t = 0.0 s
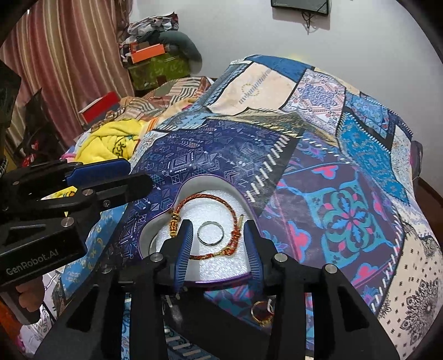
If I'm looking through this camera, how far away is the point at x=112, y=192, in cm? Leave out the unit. 8.9
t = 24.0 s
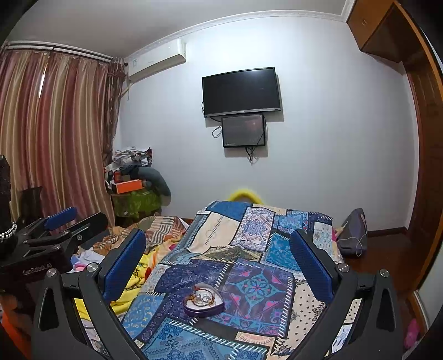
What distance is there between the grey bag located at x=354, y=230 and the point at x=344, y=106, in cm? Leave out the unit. 115.0
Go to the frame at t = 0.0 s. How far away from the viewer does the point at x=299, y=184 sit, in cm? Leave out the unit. 17.0
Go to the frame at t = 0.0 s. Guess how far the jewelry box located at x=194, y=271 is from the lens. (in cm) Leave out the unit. 11.6
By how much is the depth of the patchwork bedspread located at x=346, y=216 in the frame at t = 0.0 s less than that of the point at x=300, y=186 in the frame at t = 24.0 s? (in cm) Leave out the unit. 133.7
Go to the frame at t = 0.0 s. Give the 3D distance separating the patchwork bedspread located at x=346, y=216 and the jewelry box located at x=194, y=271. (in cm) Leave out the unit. 15.8
